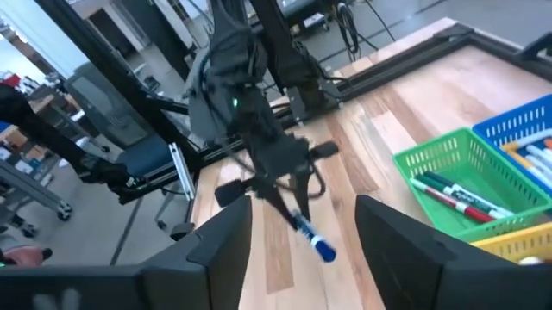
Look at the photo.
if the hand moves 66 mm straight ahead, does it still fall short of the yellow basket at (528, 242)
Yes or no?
yes
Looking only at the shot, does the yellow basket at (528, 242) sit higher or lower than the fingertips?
lower
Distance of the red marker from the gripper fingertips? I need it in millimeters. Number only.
347
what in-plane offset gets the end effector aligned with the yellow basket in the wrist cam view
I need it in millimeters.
right 243, down 124
